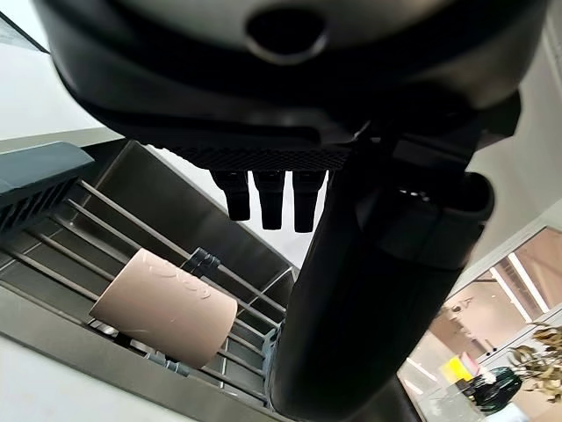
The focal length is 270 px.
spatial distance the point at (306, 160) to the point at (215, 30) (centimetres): 3.8
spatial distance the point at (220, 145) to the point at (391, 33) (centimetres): 3.9
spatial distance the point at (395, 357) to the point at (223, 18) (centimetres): 8.8
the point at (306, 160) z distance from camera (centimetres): 7.3
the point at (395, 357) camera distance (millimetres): 76
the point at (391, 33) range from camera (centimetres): 4.0
